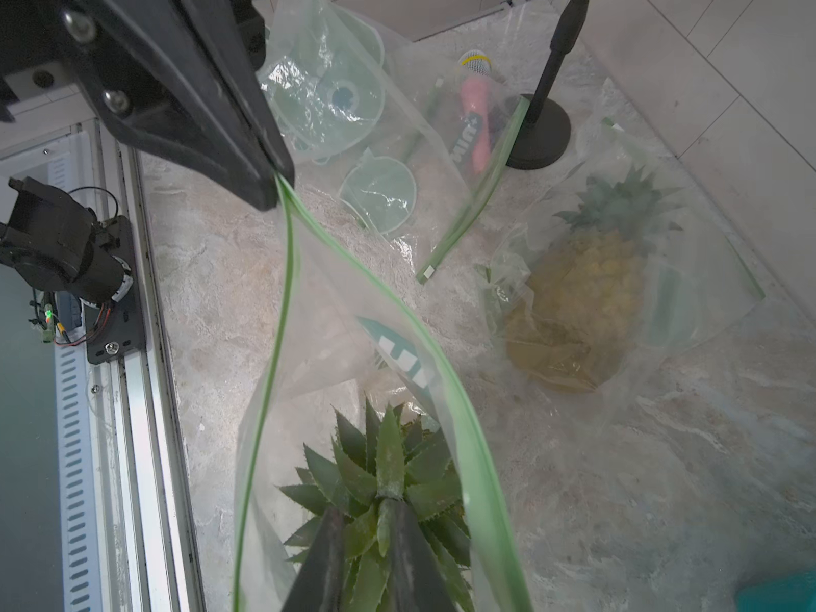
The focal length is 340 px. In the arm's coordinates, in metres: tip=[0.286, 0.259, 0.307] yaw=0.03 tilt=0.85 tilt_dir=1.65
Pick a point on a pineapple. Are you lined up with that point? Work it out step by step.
Pineapple: at (572, 322)
Spot straight below the gripper: (382, 485)
Offset right in the picture ≈ 0.168 m
Offset up in the picture ≈ 0.125 m
Picture right, in the arm's axes = (cos(yaw), sin(yaw)) = (cos(0.03), sin(0.03)) = (1.000, 0.030)
Picture up, in the arm's axes = (-sin(yaw), cos(yaw)) = (-0.030, 1.000)
Move = offset right * picture right + offset up * picture up = 0.168 * (1.000, 0.030) + 0.125 * (-0.030, 1.000) = (0.164, 0.130) m
New position = tip + move = (0.286, 0.259) + (0.164, 0.130) = (0.450, 0.389) m
Length of the move = sqrt(0.164^2 + 0.130^2) = 0.209 m
Lined up (within 0.02 m)? 0.209 >= 0.02, so no
